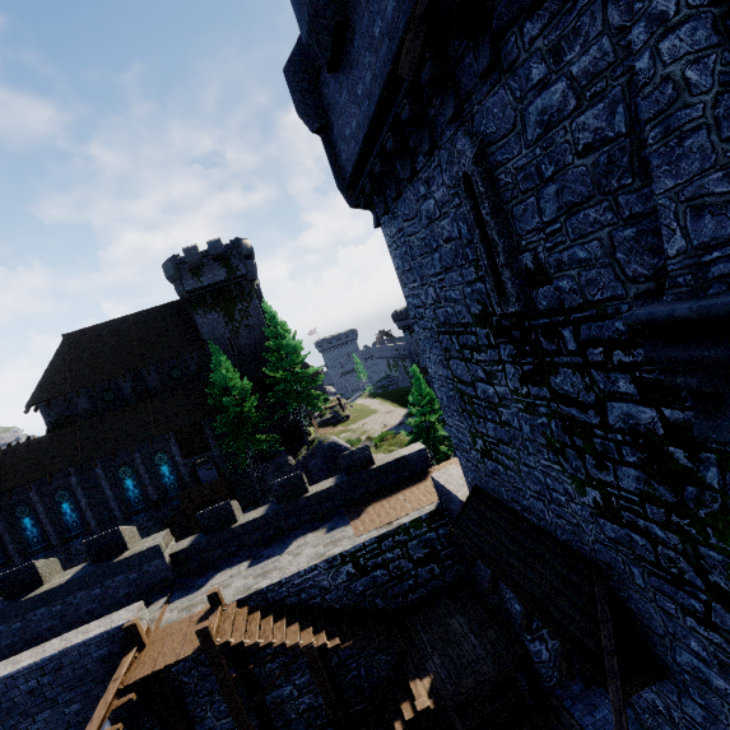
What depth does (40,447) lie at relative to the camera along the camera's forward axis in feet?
113

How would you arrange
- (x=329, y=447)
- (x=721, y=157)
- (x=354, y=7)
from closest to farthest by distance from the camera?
(x=721, y=157) < (x=354, y=7) < (x=329, y=447)

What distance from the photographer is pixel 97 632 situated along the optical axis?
38.2 ft

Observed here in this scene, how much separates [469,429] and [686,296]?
671cm

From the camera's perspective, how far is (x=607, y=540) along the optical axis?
6.00 m

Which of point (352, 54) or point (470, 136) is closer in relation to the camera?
point (470, 136)

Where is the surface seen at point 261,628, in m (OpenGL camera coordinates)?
(-3.01, -7.75, -11.85)

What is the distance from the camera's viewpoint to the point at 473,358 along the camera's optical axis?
26.9 ft

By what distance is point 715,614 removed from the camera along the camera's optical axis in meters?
4.52

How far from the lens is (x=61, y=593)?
14610mm

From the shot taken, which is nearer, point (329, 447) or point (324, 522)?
point (324, 522)

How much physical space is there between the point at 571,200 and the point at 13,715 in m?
17.8

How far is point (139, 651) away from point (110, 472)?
27564mm

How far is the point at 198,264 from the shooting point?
124 feet

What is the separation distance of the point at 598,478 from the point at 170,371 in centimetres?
3893

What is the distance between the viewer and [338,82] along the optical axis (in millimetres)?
8948

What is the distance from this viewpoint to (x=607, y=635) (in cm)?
592

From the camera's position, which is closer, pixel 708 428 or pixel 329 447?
pixel 708 428

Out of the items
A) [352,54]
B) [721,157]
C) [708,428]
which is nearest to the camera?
[721,157]

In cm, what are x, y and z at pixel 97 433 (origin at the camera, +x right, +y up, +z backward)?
(-2260, -589, -3491)

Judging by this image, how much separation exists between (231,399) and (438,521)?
22336 millimetres

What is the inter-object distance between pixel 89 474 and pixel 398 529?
31.8m

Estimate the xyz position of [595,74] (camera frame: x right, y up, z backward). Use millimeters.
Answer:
(2135, 2675, -3778)
